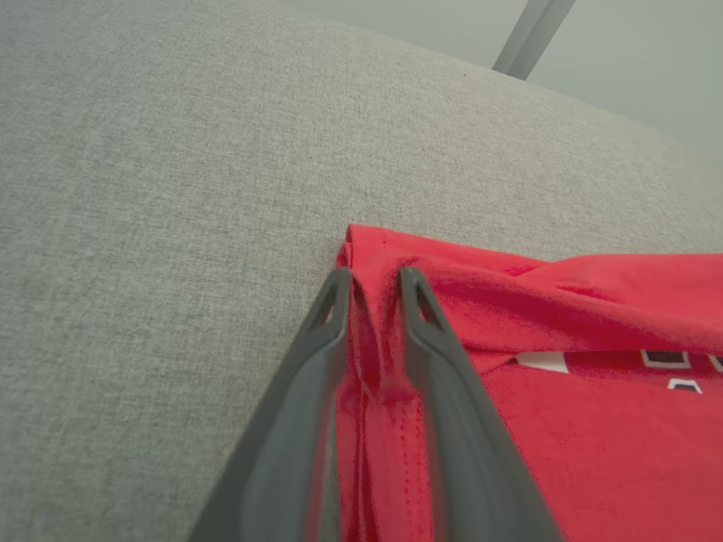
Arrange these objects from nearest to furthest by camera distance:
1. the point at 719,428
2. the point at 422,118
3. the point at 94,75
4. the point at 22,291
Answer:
the point at 22,291 < the point at 719,428 < the point at 94,75 < the point at 422,118

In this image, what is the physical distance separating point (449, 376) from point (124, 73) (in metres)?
0.218

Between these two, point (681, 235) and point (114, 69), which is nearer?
point (114, 69)

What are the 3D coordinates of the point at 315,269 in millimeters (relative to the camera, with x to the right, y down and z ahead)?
(-18, -1, 144)

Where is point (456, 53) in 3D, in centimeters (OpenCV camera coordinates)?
(16.7, -38.3, 62.3)

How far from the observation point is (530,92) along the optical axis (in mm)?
331

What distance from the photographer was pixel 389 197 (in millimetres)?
178

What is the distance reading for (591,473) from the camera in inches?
4.97

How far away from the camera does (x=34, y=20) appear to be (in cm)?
19.6

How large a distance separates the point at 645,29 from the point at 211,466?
0.860m

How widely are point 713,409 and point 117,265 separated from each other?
0.245m

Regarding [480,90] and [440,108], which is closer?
[440,108]

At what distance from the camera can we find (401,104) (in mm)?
235

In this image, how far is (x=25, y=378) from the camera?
10.0 cm

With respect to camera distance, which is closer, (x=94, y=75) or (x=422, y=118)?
(x=94, y=75)

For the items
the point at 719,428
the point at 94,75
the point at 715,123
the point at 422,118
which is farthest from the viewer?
the point at 715,123

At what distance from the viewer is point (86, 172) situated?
0.141m

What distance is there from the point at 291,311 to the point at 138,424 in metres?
0.056

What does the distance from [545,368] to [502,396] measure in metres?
0.026

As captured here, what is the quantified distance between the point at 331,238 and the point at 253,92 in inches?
4.24

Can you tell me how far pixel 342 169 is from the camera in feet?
0.591

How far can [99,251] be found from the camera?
0.409ft

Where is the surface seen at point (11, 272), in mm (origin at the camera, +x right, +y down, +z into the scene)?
(-113, 0, 113)
